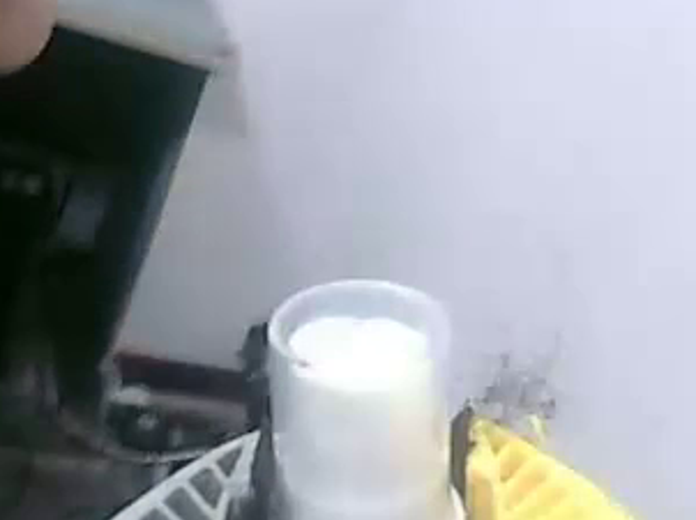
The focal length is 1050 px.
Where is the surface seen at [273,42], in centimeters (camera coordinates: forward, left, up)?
(164.9, 11.6, 34.0)

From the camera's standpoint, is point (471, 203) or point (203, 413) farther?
point (203, 413)

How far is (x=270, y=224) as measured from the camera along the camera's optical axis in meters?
1.733

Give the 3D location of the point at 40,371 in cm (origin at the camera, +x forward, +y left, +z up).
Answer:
(180.2, 51.8, -18.9)

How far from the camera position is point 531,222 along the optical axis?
3.901 ft

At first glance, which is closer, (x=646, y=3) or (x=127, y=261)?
(x=646, y=3)

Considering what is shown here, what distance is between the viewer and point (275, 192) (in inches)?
67.59

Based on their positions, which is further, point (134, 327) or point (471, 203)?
point (134, 327)

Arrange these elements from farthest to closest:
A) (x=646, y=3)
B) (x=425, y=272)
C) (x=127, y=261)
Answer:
(x=127, y=261)
(x=425, y=272)
(x=646, y=3)

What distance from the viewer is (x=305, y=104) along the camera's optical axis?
166.9cm

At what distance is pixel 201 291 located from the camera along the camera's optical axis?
178.2 centimetres

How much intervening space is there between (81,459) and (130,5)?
0.725m

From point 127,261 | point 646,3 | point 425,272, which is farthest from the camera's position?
point 127,261

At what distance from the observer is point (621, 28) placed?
1098 millimetres

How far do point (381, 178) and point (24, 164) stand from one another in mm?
549

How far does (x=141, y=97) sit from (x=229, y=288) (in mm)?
358

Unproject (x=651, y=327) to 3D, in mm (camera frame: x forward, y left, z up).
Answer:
(989, -289, -65)

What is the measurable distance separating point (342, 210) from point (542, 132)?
0.496 metres

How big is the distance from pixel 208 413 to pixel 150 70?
589 mm

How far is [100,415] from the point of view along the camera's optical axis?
1805 mm

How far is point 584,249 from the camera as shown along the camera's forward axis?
1094 millimetres

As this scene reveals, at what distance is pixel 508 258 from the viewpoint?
1216 mm

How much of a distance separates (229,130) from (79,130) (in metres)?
0.232
